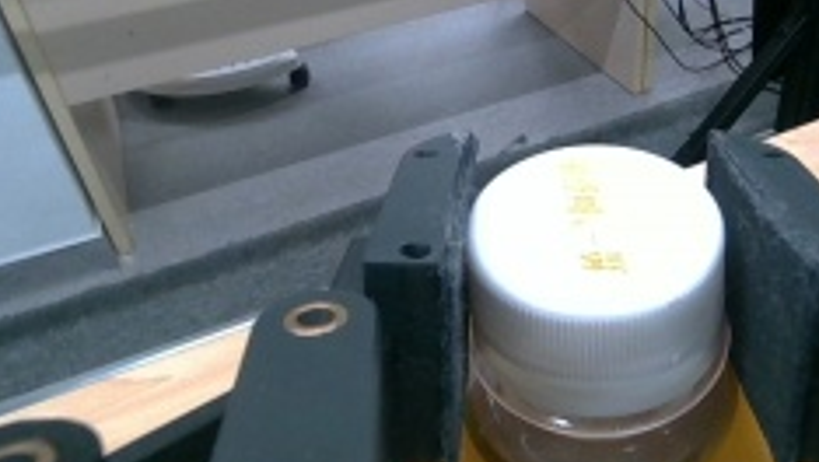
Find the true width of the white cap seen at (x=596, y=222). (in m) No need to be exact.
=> 0.03m
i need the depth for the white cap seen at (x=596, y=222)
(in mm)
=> 89mm
